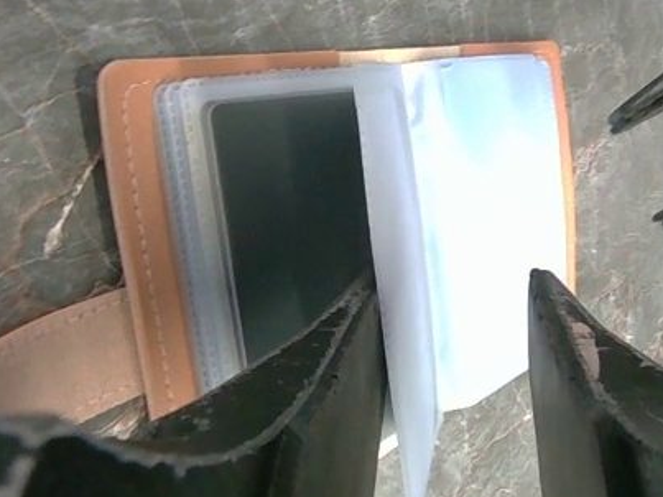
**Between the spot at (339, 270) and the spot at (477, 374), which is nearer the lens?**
spot at (339, 270)

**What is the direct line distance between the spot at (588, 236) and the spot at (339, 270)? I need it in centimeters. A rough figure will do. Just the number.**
13

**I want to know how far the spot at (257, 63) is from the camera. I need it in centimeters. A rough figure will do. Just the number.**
16

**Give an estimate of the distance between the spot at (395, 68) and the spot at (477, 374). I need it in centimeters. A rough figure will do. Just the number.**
9

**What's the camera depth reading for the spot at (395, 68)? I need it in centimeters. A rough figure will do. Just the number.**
18

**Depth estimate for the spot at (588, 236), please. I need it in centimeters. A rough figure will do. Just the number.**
26

